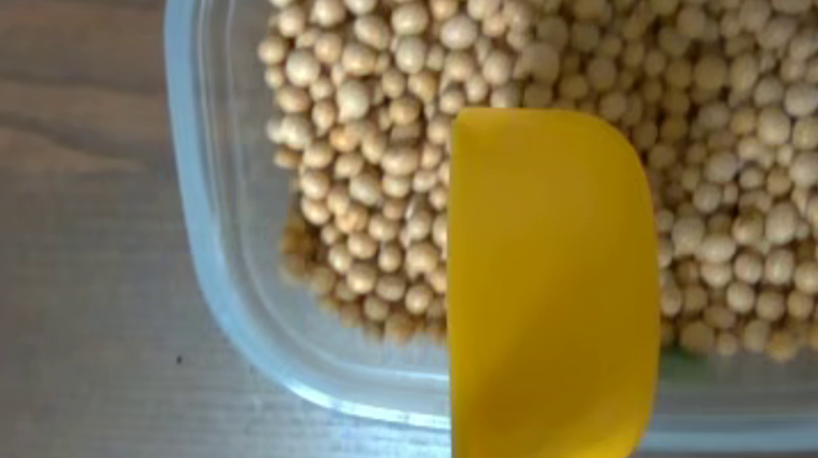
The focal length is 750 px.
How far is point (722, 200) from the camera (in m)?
0.164
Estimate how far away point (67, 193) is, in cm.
23.9
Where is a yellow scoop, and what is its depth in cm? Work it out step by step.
Location: (551, 232)
Edges: (450, 321), (656, 315)
Span in the image = sqrt((656 - 450)^2 + (321 - 315)^2) = 206 px
True span: about 3.2 cm
Depth = focal length * true span / span in the image = 750 * 3.2 / 206 = 11.7 cm
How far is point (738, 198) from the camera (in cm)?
16.4
